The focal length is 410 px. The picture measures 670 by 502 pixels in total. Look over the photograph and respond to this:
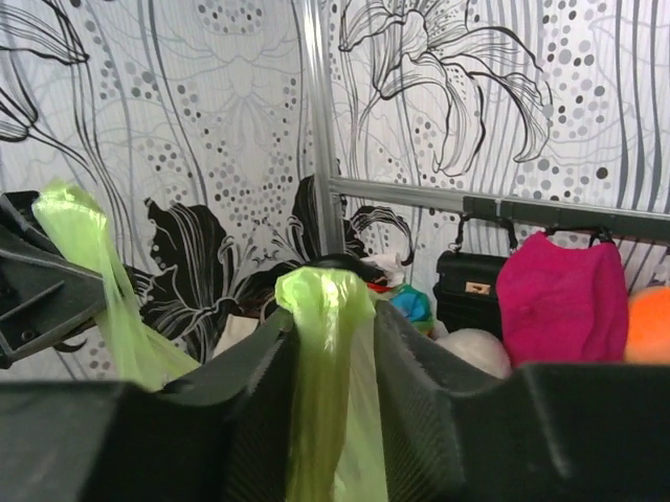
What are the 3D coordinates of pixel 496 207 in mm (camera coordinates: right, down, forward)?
(257, -79, 650)

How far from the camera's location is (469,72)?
2.137 ft

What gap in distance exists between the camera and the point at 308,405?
4.87 inches

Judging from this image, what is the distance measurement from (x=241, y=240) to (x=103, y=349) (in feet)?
1.088

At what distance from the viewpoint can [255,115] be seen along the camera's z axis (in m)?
0.822

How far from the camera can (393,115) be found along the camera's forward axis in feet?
2.588

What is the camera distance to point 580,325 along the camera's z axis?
0.495 m

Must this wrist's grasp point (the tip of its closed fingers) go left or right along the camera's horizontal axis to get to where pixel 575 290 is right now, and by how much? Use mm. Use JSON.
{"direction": "right", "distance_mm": 290}

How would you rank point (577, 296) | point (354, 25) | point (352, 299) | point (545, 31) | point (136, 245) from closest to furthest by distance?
1. point (352, 299)
2. point (577, 296)
3. point (545, 31)
4. point (136, 245)
5. point (354, 25)

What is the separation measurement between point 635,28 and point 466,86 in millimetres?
231

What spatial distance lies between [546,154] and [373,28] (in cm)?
39.7

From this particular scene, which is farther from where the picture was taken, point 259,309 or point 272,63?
point 259,309

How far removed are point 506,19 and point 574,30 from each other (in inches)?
3.88

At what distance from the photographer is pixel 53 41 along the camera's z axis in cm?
57.7

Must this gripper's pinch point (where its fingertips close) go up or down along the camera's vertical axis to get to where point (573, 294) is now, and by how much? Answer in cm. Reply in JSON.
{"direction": "down", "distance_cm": 2.8}

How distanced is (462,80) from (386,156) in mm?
215

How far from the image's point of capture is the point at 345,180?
3.053 ft

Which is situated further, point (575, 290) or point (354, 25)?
point (354, 25)

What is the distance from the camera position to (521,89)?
60.3 cm

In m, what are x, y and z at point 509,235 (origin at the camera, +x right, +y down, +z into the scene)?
(0.270, -0.033, 0.633)

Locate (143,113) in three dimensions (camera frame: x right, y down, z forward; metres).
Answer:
(-0.325, -0.242, 0.680)

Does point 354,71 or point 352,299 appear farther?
point 354,71

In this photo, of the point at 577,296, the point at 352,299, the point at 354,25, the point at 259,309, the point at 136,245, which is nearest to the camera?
the point at 352,299

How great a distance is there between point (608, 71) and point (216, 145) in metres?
0.640

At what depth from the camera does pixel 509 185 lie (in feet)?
2.187

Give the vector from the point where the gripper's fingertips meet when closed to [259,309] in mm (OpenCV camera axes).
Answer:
(-172, 98, 755)

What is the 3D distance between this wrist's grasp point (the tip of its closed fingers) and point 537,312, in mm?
458
